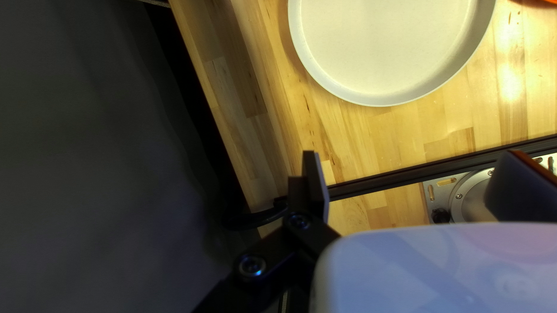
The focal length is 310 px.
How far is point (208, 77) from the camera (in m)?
0.456
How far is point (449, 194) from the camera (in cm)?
47.8
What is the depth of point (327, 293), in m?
0.067
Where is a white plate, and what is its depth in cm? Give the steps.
Position in the image: (383, 47)
Opposite edges: (297, 53), (473, 53)
Size in the image = 473 − 297 = 176 px
Physical size ≈ 22.9 cm
Distance = focal length × physical size / size in the image = 310 × 22.9 / 176 = 40.3 cm
